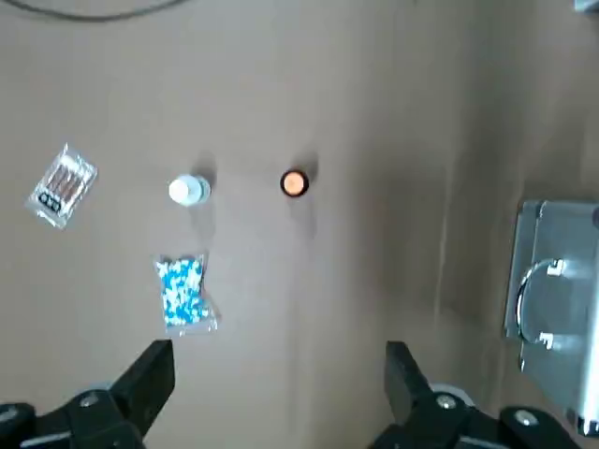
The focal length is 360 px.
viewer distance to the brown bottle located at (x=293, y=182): 531 millimetres
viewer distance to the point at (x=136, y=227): 639 millimetres
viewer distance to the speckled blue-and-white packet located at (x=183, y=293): 641 millimetres
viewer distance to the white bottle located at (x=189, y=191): 541 millimetres
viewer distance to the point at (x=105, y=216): 637 millimetres
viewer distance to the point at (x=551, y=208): 509 millimetres
